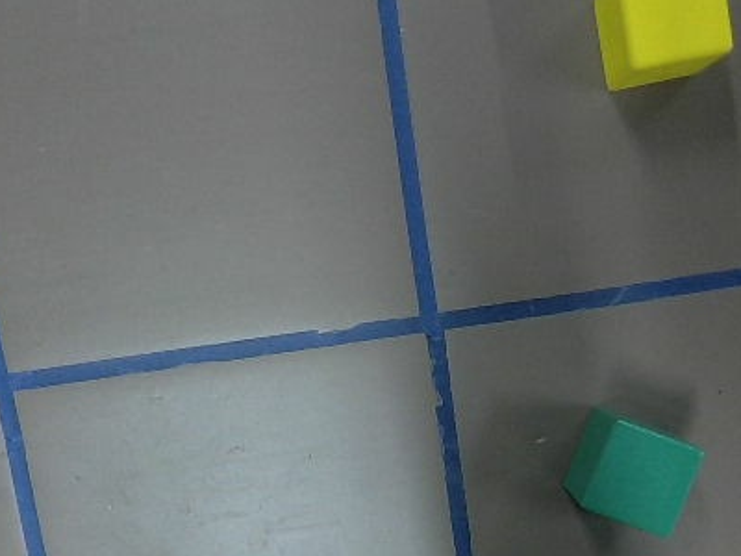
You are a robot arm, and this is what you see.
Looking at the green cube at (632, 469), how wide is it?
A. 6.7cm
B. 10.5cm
A
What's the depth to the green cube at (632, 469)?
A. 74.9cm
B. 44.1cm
B
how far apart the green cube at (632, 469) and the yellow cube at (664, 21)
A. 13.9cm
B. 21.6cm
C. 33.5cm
B
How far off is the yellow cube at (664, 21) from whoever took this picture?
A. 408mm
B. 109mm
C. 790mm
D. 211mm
A
